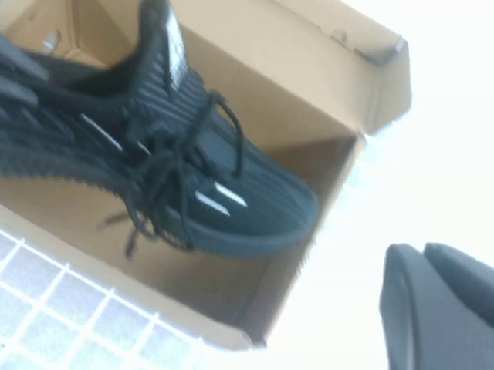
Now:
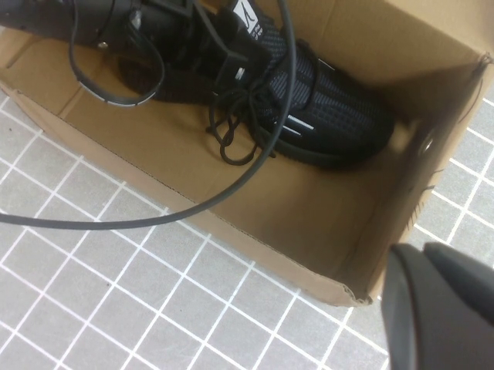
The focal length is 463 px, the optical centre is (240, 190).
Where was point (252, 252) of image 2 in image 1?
[156, 304]
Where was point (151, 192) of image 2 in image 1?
[53, 249]
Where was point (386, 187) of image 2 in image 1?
hidden
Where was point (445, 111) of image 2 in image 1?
[325, 173]
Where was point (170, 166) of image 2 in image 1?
[73, 221]
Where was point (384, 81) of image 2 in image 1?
[274, 145]
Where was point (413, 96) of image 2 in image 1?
[299, 159]
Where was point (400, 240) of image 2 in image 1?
[290, 291]
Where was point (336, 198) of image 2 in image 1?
hidden
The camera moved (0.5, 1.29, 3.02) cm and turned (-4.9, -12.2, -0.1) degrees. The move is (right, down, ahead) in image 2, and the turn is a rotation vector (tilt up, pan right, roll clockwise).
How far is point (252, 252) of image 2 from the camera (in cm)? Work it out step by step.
Same point in image 1: (156, 304)
Lens distortion: small
Corrected for the turn = (156, 304) rotated by (4.9, 12.2, 0.1) degrees = (256, 261)
Disparity in y = 261 - 252 = 9 px, too small to triangulate
Depth by eye ≈ 37.7 cm
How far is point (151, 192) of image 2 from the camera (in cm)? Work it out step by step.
Same point in image 1: (53, 249)
Lens distortion: small
Corrected for the turn = (53, 249) rotated by (4.9, 12.2, 0.1) degrees = (161, 206)
Disparity in y = 206 - 192 = 14 px
Pixels from centre = 206 - 190 = 16 px
Depth = (focal length · move down - pixels from centre · move ahead) / disparity = (463 · 1.29 - 16 · 3.02) / 14 = (597.27 - 48.32) / 14 = 548.95 / 14 = 39.2 cm
